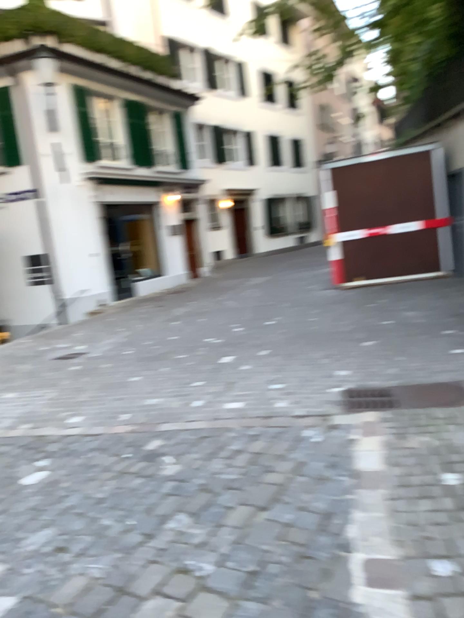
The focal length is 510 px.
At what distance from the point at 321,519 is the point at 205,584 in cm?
65

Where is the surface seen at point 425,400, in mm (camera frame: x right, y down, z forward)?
(1437, 729, 3770)

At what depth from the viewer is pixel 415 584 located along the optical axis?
1928 mm

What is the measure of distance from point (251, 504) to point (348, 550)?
594 millimetres

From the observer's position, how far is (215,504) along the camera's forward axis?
2.66 metres

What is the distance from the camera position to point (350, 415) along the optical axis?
12.1ft

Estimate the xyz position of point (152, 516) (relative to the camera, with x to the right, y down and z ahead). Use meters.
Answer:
(-0.40, 1.10, 2.61)

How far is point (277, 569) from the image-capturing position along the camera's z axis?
2.10 metres

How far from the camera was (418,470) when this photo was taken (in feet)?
9.04

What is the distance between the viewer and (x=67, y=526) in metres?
2.62

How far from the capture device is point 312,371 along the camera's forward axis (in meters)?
4.77

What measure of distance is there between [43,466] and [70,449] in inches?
10.4

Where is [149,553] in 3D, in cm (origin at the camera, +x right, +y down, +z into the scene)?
(-37, 113, 230)

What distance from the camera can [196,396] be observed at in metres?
4.55

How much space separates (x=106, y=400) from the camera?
4699 mm

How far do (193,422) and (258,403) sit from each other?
0.58 m
